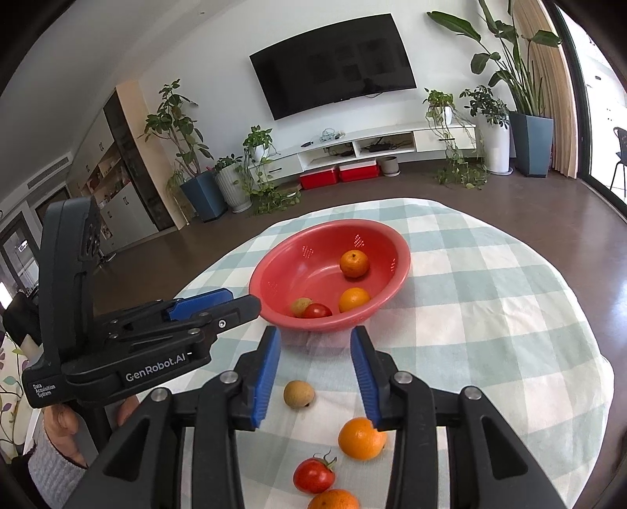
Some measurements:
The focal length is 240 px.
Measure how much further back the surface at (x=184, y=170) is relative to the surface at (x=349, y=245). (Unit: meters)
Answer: 2.0 m.
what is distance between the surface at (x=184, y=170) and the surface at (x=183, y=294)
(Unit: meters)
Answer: 2.6 m.
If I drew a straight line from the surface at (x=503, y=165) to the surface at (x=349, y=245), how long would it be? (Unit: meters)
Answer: 2.0 m.
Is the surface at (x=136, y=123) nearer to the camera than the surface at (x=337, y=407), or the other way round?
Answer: The surface at (x=337, y=407).
